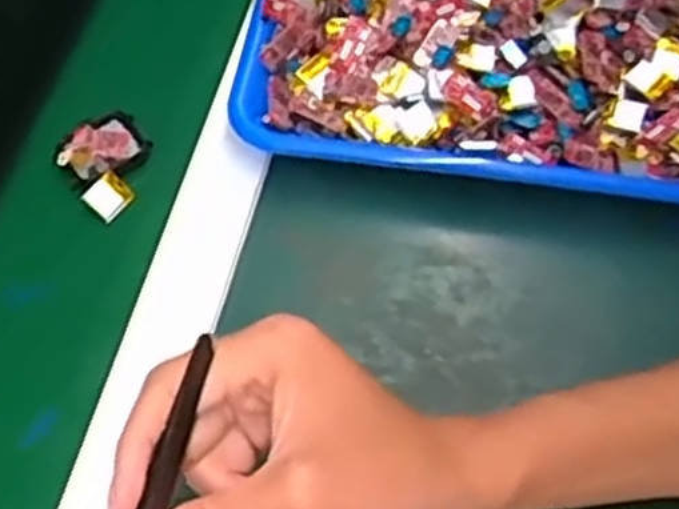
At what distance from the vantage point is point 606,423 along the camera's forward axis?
378 mm

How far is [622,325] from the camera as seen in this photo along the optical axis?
0.50m

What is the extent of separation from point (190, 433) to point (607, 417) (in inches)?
6.11

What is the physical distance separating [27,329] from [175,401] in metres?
0.15

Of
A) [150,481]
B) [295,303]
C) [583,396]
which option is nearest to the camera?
[150,481]

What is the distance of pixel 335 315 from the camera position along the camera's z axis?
49.0cm

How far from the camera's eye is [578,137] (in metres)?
0.52

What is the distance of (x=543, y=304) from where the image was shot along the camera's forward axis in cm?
49.8

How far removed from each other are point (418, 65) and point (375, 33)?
3.0cm

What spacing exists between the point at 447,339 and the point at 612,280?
0.09m

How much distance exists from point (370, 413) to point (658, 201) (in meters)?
0.22

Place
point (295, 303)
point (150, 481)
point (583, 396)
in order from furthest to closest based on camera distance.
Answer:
point (295, 303) → point (583, 396) → point (150, 481)

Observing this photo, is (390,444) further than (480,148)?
No

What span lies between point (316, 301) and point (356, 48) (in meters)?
0.14

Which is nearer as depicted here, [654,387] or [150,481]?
[150,481]

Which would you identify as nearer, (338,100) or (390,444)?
(390,444)

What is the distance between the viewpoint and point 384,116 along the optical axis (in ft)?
1.68

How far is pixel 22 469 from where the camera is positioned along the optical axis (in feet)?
1.46

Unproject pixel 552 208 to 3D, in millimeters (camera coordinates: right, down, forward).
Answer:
(107, -24, 502)

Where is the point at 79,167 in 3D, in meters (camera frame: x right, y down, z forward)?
(-0.139, -0.047, 0.525)

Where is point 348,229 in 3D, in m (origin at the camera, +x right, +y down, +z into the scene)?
(0.005, -0.013, 0.515)

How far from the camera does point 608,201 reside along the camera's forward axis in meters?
0.50

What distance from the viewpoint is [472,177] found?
1.636 feet
